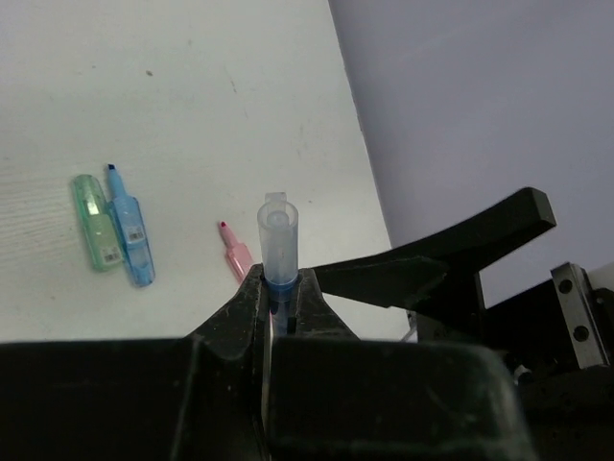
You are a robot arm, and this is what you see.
Find the real distance, not the image one, between pixel (370, 253) and pixel (166, 209). A rough figure will do.
Roughly 15 inches
Find the real distance, not the image one, between pixel (399, 49) and pixel (200, 295). A rough figure will do.
Roughly 21 inches
Find the real distance, not the image one, between pixel (142, 419) and pixel (142, 34). A rough figure will do.
Roughly 18 inches
So which is further, pixel (200, 295) or pixel (370, 253)?
Pixel (370, 253)
i need the depth for pixel (166, 209)
A rough figure will do.
Roughly 15 inches
